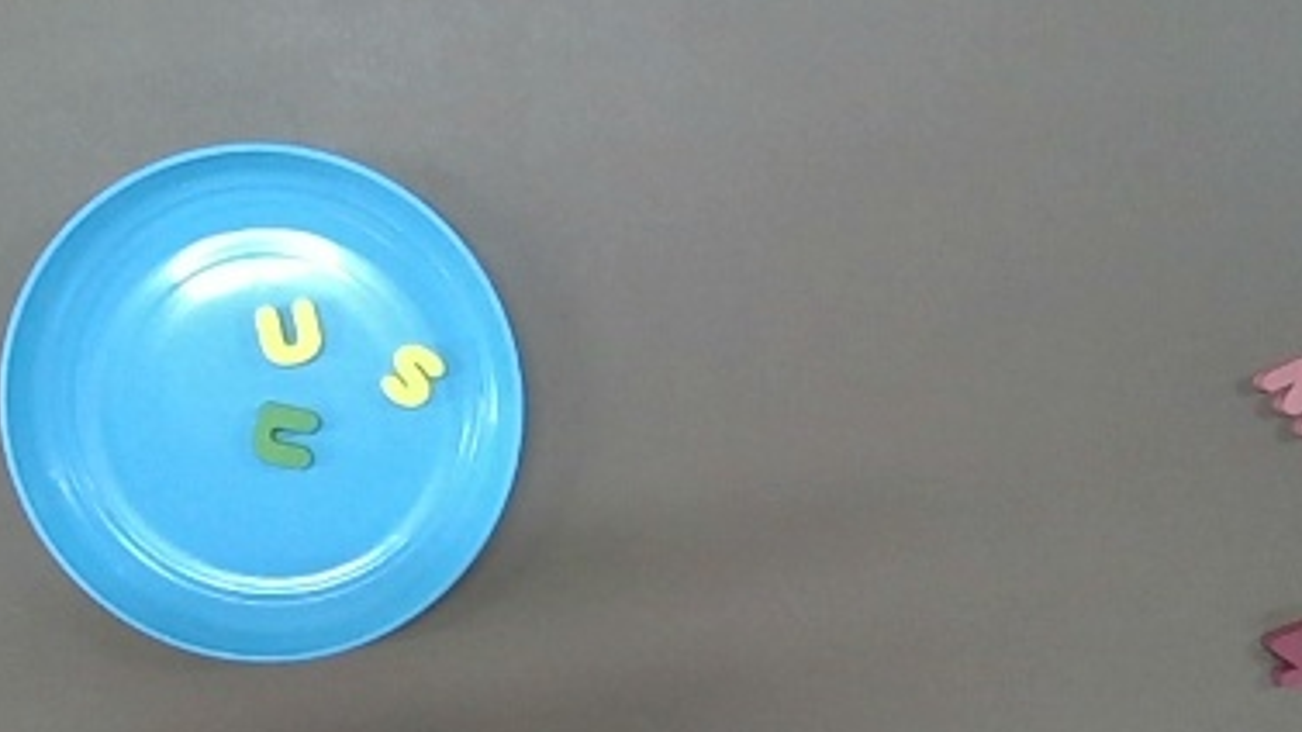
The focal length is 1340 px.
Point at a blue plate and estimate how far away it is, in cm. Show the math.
Location: (170, 530)
Edge pixels: (262, 146), (262, 661)
Size in the image = 661 - 146 = 515 px
Physical size: about 19.7 cm
Depth = focal length * physical size / size in the image = 1340 * 19.7 / 515 = 51.3 cm
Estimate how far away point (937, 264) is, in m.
0.534
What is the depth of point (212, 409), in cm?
52.3
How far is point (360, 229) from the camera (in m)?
0.513
